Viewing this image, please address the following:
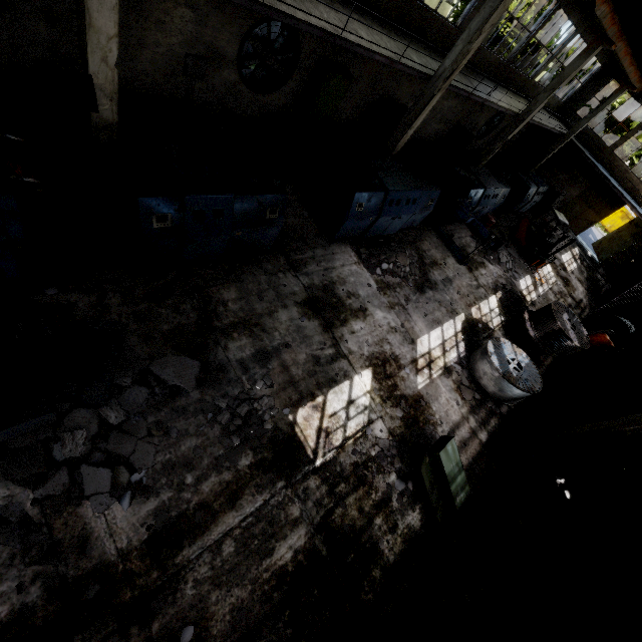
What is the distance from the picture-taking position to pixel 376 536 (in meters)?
6.54

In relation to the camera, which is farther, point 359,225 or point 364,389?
point 359,225

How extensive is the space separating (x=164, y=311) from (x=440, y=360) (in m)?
8.09

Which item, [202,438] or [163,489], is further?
[202,438]

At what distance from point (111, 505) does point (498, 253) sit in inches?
701

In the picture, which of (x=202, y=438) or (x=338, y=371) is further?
(x=338, y=371)

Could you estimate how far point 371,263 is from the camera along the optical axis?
10977 mm

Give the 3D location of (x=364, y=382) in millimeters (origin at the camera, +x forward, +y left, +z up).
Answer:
(8312, -1130, -1598)

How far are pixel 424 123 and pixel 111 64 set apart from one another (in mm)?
16300

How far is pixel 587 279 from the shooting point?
73.8ft

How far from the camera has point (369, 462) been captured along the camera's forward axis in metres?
7.27

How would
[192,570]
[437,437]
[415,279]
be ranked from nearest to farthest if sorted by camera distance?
[192,570] → [437,437] → [415,279]

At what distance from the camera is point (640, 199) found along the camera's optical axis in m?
23.5

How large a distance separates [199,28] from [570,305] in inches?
835

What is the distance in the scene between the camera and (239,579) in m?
5.13

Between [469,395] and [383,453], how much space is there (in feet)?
13.8

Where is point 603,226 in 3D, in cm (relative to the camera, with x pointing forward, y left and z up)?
(3556, -3128, 1050)

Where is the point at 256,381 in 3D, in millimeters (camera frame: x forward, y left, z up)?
(6883, 1387, -1301)

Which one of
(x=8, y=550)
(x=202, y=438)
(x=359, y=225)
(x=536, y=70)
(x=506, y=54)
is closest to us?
(x=8, y=550)

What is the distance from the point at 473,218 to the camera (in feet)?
42.8

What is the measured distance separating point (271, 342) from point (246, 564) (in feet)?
13.6

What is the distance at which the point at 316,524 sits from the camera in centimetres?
609

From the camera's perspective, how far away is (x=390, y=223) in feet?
38.0
